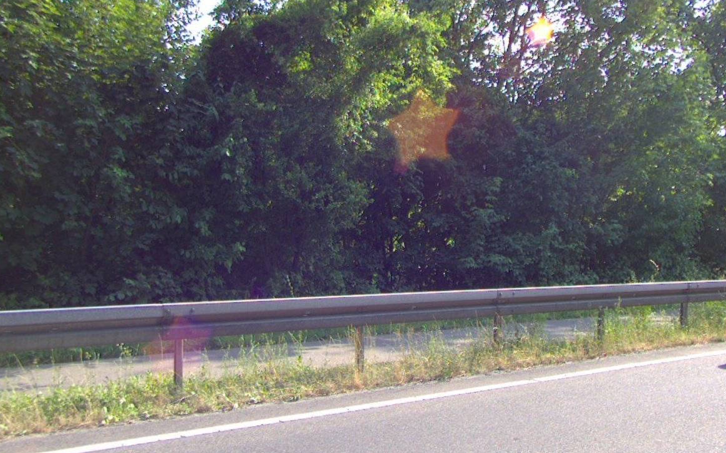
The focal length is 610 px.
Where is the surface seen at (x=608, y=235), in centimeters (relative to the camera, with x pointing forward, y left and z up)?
(1405, -545, -19)

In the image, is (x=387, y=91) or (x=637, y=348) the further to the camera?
(x=387, y=91)

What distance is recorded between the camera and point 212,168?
918 centimetres

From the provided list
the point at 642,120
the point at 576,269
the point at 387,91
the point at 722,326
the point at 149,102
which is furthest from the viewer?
the point at 642,120

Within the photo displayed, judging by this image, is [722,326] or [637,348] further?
[722,326]

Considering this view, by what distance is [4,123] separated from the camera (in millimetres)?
7239

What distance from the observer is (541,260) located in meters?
13.7

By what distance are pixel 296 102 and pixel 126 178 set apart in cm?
304

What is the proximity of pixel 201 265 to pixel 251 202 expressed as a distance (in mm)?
1218

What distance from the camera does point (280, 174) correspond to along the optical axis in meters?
10.9

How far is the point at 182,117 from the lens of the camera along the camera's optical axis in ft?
28.5

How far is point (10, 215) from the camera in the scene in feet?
25.5

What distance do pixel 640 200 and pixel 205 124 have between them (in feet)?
37.6

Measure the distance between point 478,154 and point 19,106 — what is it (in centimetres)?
988

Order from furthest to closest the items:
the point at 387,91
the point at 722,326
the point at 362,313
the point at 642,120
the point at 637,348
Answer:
the point at 642,120 → the point at 387,91 → the point at 722,326 → the point at 637,348 → the point at 362,313

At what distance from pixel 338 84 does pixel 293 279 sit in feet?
10.3

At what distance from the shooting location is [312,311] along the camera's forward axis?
6.09m

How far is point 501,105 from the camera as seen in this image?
45.2 feet

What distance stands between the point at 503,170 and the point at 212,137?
7064mm

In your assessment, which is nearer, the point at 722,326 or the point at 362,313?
the point at 362,313

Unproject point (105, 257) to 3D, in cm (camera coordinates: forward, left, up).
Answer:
(996, 428, -49)

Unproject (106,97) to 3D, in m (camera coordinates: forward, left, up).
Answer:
(7.95, 3.39, 1.65)

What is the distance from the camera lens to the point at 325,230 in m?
10.6
